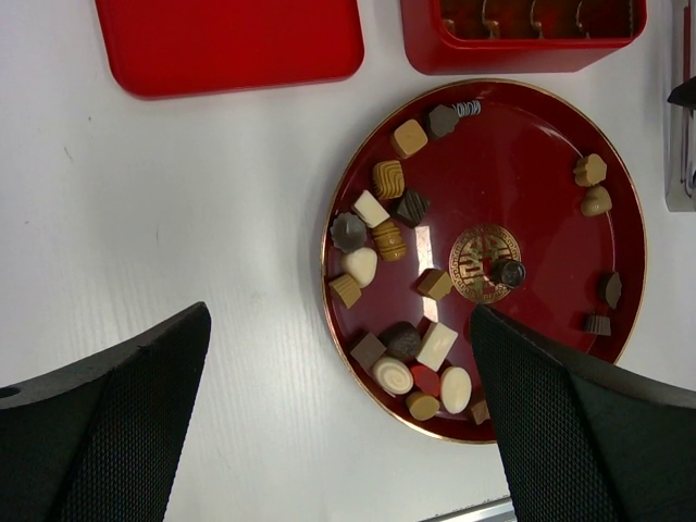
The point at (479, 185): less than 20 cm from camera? no
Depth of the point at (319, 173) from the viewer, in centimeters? 33.9 cm
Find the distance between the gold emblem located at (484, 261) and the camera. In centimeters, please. 37.2 cm
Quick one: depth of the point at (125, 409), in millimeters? 92 mm
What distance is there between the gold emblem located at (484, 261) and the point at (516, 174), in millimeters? 82 mm
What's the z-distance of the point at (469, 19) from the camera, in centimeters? 34.0 cm
